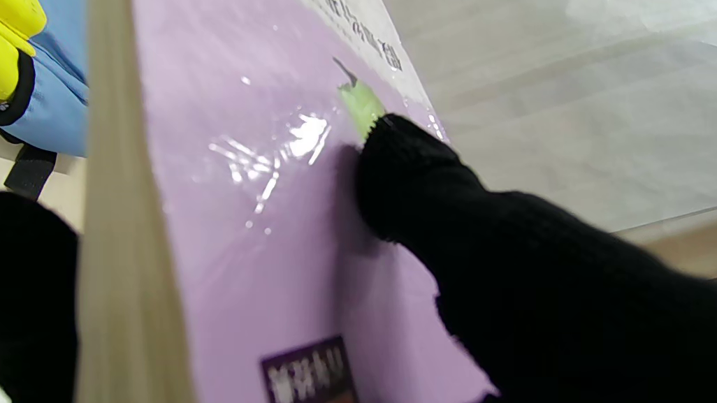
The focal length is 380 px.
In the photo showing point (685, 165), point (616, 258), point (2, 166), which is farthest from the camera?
point (685, 165)

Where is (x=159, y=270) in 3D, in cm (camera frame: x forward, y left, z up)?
(5.7, 3.2, -1.1)

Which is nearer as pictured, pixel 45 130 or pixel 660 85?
pixel 45 130

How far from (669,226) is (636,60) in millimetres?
217

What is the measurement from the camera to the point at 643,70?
0.527 meters

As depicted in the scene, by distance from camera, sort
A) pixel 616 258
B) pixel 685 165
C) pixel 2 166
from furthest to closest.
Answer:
pixel 685 165 → pixel 2 166 → pixel 616 258

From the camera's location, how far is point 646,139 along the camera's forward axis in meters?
0.508

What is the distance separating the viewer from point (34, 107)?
0.827 ft

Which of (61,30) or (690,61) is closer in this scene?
(61,30)

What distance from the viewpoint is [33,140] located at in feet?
0.882

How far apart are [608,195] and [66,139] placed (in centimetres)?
58.5

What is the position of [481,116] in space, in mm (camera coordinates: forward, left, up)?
(545, -167, 117)

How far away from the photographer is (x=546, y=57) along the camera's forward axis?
1.803 feet

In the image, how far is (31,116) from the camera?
0.829ft

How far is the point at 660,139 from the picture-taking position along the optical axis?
1.660 feet

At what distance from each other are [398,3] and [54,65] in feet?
1.599

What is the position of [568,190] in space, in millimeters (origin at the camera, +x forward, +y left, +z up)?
(506, -260, 14)

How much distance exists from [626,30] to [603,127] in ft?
0.471

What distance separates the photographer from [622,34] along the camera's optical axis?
1.780ft

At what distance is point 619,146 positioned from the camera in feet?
1.674

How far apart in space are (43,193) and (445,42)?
53.3 cm

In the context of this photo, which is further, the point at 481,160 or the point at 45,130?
the point at 481,160

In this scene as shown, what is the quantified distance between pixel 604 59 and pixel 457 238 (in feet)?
1.933
